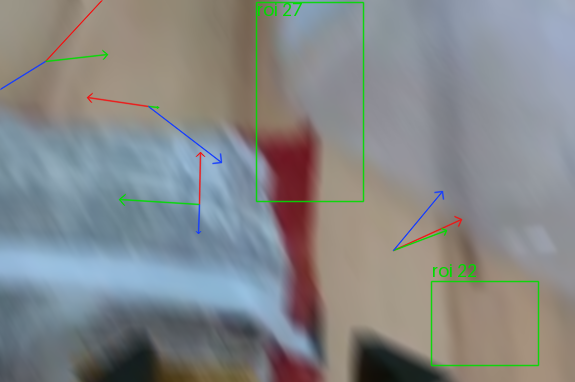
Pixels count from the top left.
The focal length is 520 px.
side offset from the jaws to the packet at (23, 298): Left 52 mm.
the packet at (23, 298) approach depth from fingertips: 8 mm.
